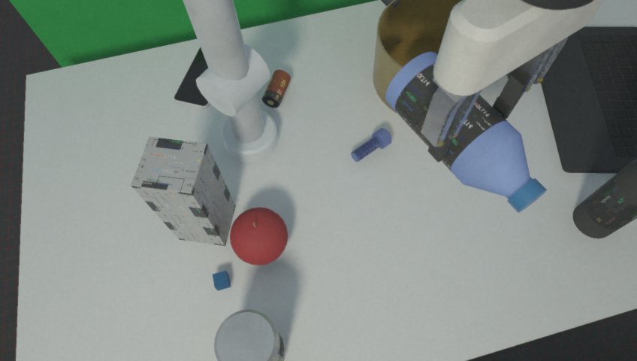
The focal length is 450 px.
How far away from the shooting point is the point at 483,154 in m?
0.37

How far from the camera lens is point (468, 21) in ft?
0.81

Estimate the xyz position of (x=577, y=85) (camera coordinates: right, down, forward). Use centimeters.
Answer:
(45.8, -16.8, 79.0)

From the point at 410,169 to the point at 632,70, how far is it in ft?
1.50

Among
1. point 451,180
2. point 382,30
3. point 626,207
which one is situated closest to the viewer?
point 626,207

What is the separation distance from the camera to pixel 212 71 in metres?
0.58

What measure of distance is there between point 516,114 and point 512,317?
35.0 cm

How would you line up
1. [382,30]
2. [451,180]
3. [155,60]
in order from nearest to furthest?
[451,180] < [382,30] < [155,60]

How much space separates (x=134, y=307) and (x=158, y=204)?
7.13 inches

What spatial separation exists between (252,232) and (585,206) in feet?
1.60

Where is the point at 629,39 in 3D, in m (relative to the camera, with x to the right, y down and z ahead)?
(0.584, -0.264, 0.836)

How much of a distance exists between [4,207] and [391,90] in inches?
58.13

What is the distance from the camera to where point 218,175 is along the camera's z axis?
1.983 feet

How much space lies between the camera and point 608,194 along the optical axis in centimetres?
60.2

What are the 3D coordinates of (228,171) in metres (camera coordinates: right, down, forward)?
(-0.149, -0.016, 0.740)

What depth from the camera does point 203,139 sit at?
0.77 m

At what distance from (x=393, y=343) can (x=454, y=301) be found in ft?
0.35

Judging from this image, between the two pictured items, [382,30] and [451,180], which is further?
[382,30]

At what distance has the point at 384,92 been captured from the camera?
2.532 ft

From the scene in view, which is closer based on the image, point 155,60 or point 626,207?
point 626,207

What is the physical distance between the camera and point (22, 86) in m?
1.65

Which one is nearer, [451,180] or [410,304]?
[410,304]

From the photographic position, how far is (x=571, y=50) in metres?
0.83
